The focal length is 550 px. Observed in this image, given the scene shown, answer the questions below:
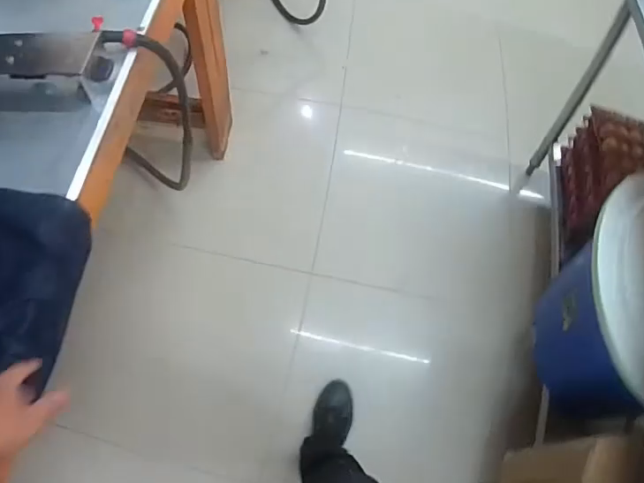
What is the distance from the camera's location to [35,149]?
0.701 m

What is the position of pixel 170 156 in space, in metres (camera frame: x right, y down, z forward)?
(-0.496, -0.285, 1.739)

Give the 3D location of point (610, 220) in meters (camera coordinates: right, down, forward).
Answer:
(0.597, -0.039, 0.995)

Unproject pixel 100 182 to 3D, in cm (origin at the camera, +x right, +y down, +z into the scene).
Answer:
(-31.6, -8.6, 73.5)

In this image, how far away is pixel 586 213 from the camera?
4.467 ft

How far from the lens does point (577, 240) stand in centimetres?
139.6

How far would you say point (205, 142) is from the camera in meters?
1.647

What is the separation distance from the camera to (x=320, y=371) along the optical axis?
4.863 ft

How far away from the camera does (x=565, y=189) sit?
152.9cm

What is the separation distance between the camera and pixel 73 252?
66.4 cm

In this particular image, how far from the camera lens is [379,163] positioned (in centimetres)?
182.0

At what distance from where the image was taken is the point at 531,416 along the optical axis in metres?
1.340
